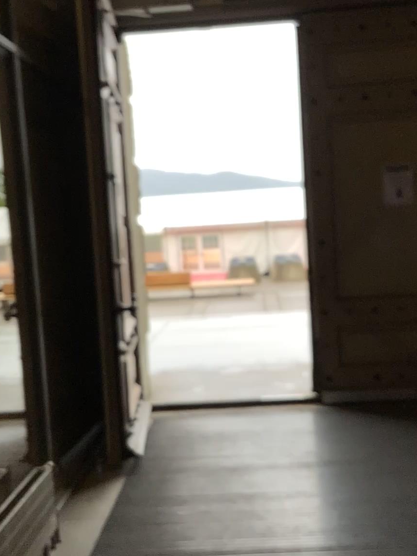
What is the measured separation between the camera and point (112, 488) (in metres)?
4.25

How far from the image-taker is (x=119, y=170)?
179 inches

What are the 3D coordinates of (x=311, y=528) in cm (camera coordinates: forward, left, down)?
(357, -47, 115)

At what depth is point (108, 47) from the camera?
4464 mm

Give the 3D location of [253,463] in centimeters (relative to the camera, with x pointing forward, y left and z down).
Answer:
(450, -26, 107)

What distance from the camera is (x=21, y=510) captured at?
3.07 meters

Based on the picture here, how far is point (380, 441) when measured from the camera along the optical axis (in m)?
4.82

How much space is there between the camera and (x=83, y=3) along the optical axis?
4.39 m

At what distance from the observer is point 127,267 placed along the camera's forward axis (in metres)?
4.71

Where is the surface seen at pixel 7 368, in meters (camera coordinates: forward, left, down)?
(4.63, 1.19, 0.54)

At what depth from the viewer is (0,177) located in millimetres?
4626

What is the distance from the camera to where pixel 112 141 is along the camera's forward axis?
449cm
